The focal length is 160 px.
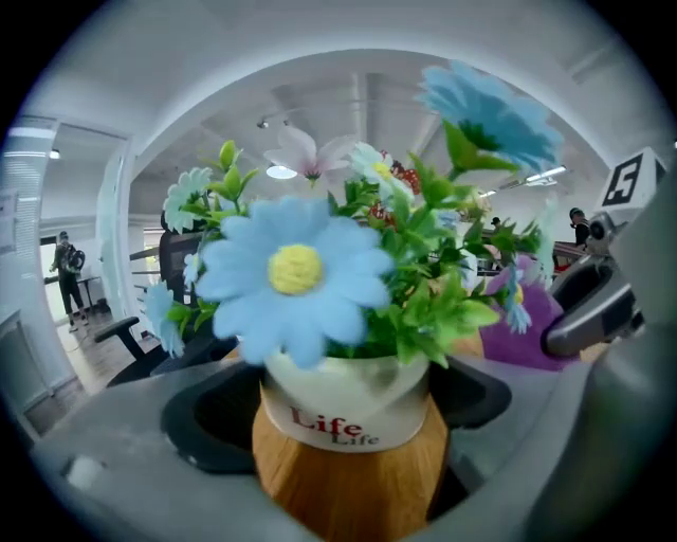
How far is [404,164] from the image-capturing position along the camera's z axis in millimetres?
4197

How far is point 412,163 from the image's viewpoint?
159.48 inches

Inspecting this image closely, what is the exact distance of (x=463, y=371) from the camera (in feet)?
0.217
